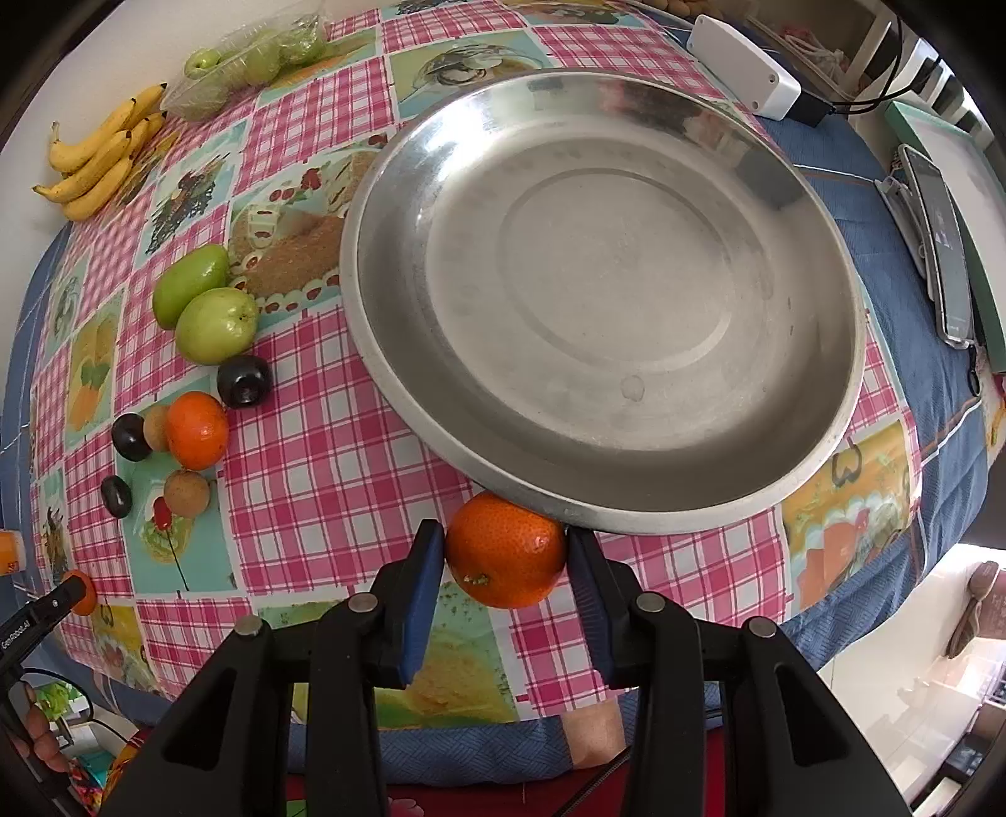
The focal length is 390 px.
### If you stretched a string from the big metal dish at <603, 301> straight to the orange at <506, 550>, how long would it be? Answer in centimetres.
approx. 11.0 centimetres

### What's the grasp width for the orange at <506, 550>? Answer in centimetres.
approx. 3.8 centimetres

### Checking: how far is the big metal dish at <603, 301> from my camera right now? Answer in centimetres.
approx. 15.5 centimetres

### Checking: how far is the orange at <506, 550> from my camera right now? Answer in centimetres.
approx. 10.9 centimetres

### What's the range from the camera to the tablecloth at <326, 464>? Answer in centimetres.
approx. 15.2 centimetres

